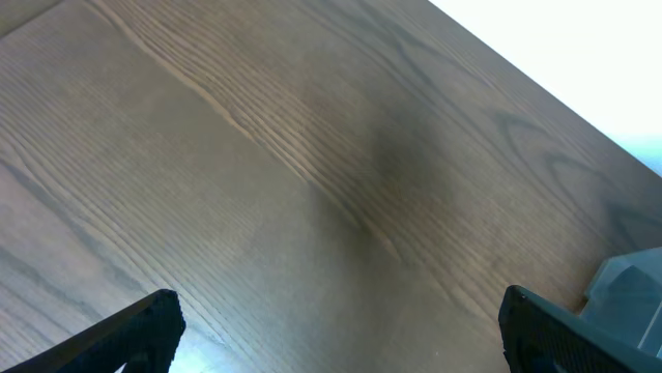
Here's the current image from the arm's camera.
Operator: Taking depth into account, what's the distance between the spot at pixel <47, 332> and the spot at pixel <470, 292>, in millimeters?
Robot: 432 mm
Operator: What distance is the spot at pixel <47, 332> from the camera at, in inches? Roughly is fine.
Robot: 12 in
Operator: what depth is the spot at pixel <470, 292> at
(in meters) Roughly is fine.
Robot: 0.39 m
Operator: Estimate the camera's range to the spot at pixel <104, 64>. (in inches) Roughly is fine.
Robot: 15 in
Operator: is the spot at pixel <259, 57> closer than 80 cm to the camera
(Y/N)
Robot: Y
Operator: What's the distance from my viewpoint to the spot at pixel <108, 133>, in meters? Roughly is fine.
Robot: 0.37 m
